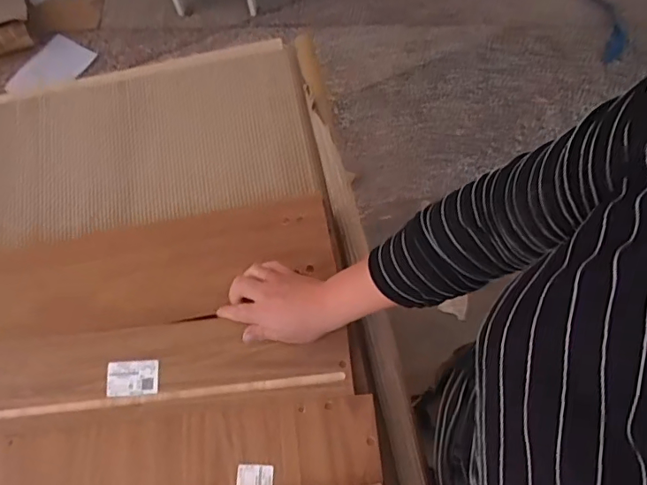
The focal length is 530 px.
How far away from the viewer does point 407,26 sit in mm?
1910

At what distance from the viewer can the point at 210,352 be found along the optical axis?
0.623m

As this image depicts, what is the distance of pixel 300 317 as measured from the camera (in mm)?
582

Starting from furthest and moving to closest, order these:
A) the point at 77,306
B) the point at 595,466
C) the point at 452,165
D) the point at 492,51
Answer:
the point at 492,51, the point at 452,165, the point at 77,306, the point at 595,466

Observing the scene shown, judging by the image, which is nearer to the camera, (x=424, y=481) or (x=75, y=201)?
(x=424, y=481)

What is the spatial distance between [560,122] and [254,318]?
149.9 cm

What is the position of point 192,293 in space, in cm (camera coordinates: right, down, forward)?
(-16.6, 6.7, 67.2)

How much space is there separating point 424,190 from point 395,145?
177 mm

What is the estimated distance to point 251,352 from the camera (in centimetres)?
61.8

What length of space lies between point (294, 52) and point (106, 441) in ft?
2.063

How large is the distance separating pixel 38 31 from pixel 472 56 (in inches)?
57.56

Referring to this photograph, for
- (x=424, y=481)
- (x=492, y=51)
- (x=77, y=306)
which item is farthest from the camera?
(x=492, y=51)

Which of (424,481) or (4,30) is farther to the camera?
(4,30)

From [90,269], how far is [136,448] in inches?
9.07

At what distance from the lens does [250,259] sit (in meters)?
0.687

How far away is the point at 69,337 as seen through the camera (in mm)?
633

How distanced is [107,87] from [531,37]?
1.518 m

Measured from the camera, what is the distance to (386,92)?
1.788 meters

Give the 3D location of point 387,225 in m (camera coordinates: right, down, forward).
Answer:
(0.195, -0.045, 1.617)

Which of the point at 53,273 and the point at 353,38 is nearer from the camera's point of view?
the point at 53,273

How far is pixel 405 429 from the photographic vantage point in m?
0.617

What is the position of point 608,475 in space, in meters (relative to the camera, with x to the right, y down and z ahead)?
(0.132, 0.108, 0.231)

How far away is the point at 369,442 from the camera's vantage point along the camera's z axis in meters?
0.572
